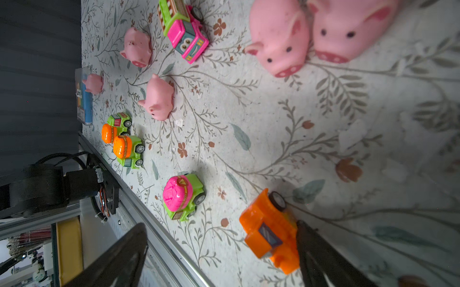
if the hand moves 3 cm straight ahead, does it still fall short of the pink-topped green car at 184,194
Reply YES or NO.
YES

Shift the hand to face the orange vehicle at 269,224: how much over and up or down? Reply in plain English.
2.9 cm right and 0.3 cm up in the gripper's frame.

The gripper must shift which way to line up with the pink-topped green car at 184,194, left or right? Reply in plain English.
Left.

